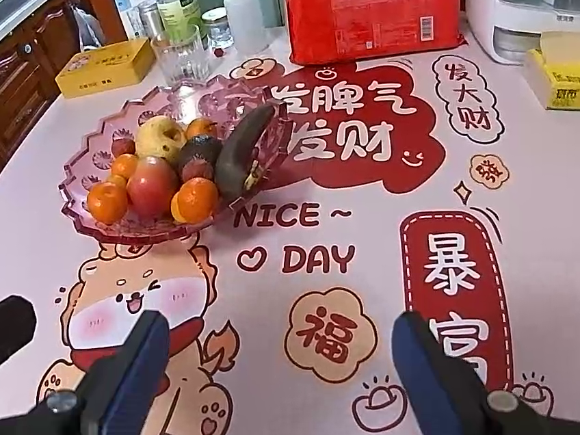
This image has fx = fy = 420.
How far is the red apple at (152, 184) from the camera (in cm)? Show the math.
Actual size: about 6.7 cm
Edges: (140, 216), (163, 158)
Size in the image = sqrt((163 - 140)^2 + (216 - 158)^2) = 62 px
Depth = focal length * actual size / size in the image = 420 * 6.7 / 62 = 45.4 cm
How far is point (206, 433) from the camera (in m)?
0.31
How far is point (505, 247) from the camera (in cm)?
37.6
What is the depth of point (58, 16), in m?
1.60
